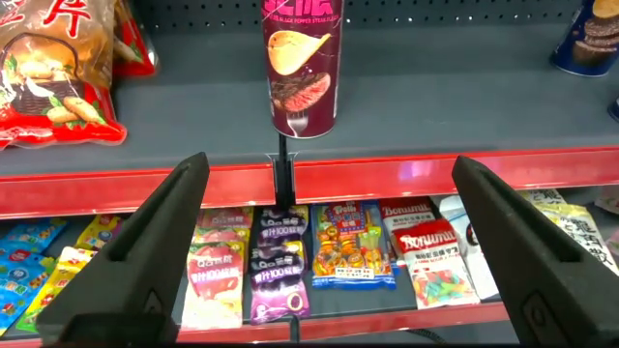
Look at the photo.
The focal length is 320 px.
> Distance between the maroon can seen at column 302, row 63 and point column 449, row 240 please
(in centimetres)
Looks like 58.9 cm.
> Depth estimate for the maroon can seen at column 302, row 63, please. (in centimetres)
About 24.3 cm from the camera.
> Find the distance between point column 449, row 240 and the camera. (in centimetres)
Its depth is about 68.9 cm.
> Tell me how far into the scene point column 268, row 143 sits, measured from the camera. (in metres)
It's 0.300 m away.
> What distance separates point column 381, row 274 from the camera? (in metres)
It's roughly 0.628 m from the lens.
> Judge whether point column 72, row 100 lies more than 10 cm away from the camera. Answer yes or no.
Yes
